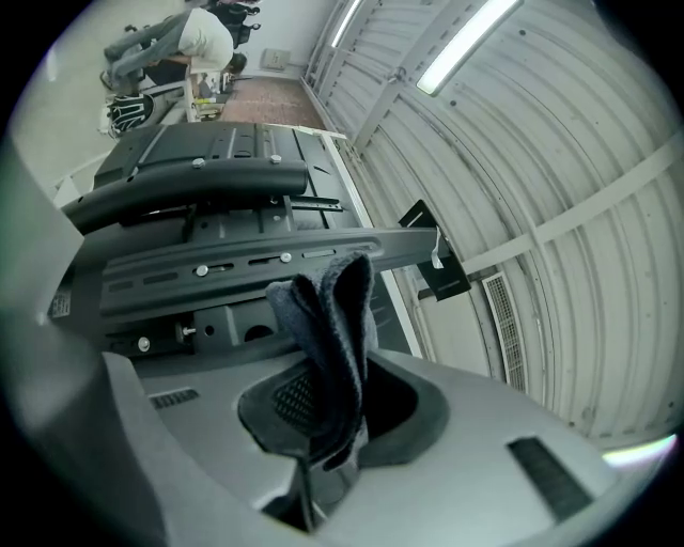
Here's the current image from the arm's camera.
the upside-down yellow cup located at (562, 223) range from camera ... Upside-down yellow cup not visible
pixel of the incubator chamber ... Not in frame
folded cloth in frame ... Yes
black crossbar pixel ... (267, 254)
